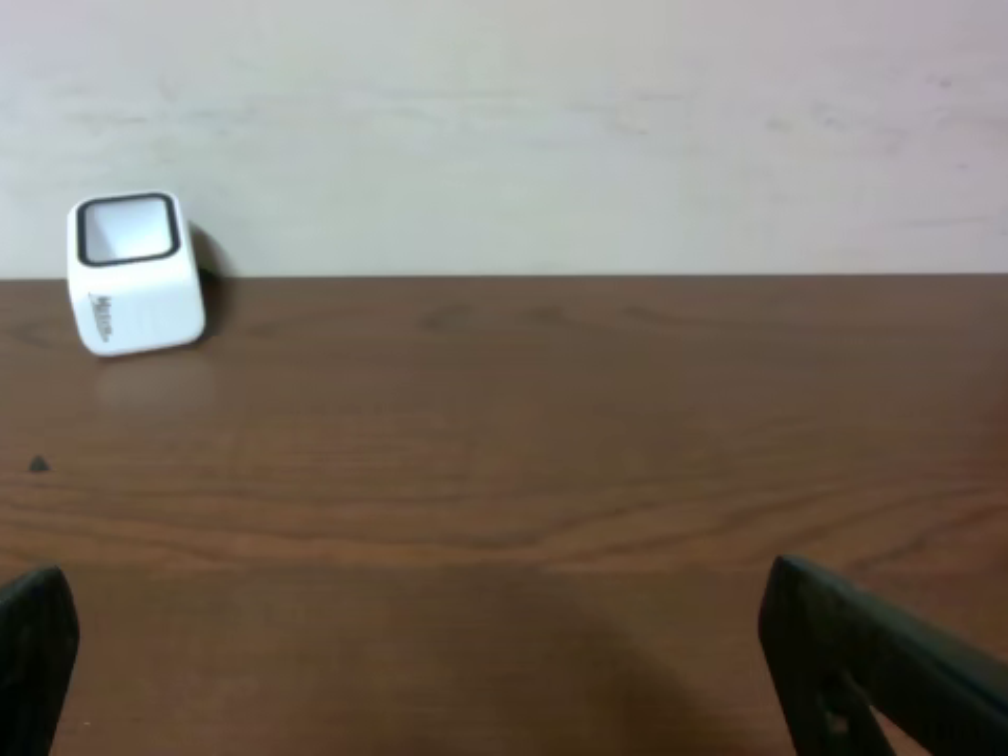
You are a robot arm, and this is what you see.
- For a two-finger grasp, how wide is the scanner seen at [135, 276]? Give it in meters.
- Roughly 0.082 meters.
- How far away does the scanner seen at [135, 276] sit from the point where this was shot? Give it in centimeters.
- Roughly 46.9 centimeters.
